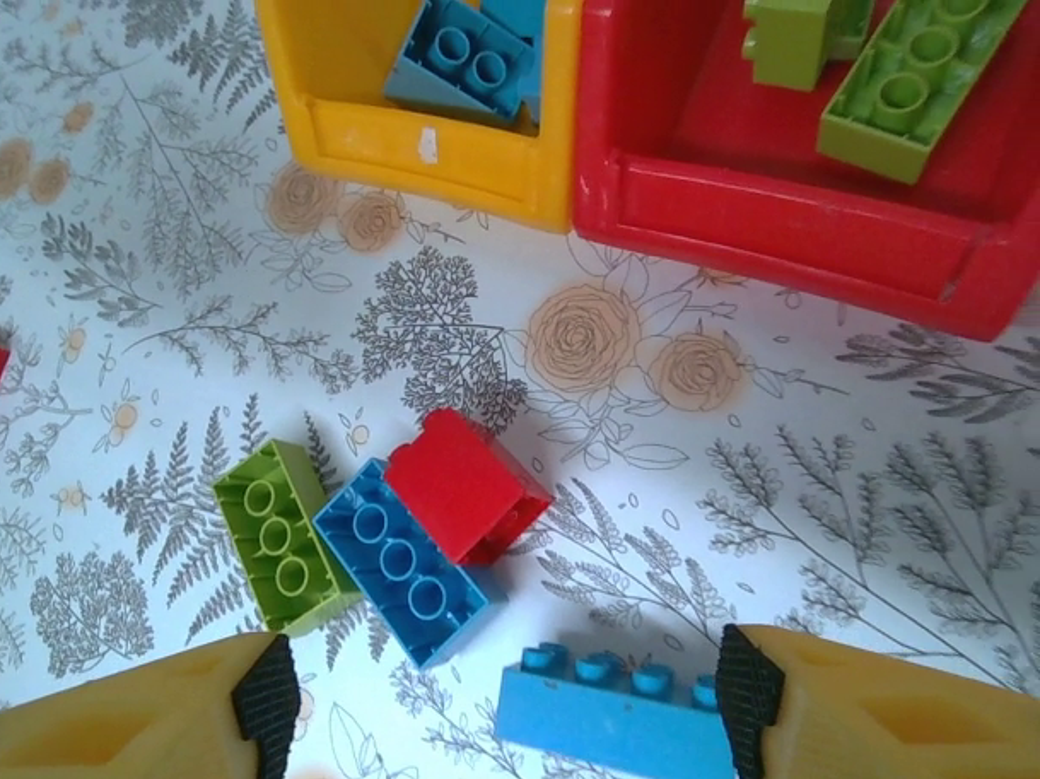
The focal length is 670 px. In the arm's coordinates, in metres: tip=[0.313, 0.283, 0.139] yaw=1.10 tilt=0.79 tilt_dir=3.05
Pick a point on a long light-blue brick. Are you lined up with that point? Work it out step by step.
Long light-blue brick: at (622, 730)
Where the gripper would land, going straight down: (644, 624)
Error right in the image ≈ -0.003 m
Error up in the image ≈ -0.025 m
Image right, in the arm's axes = (cos(yaw), sin(yaw)) = (cos(1.10), sin(1.10)) = (0.454, 0.891)
Image up, in the arm's axes = (-sin(yaw), cos(yaw)) = (-0.891, 0.454)
Move = error right × image right + error up × image up = -0.003 × (0.454, 0.891) + (-0.025) × (-0.891, 0.454) = (0.021, -0.014) m
New position = tip + move = (0.313, 0.283) + (0.021, -0.014) = (0.334, 0.269) m
Distance to move = √(0.021² + (-0.014)²) = 0.025 m
Lined up (within 0.02 m)? 0.025 ≥ 0.02, so no
